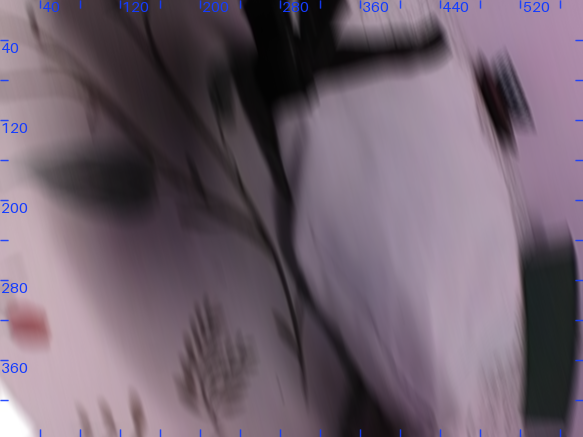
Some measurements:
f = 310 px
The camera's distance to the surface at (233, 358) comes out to 6.8 centimeters.
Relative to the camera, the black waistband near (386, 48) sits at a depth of 14.3 centimeters.
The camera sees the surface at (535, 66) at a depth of 41.6 centimeters.
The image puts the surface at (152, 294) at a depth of 5.9 centimeters.
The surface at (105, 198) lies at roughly 5.5 centimeters from the camera.
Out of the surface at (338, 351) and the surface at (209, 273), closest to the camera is the surface at (209, 273).
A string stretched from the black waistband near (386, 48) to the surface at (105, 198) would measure 15.2 centimeters.
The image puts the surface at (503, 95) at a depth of 37.5 centimeters.
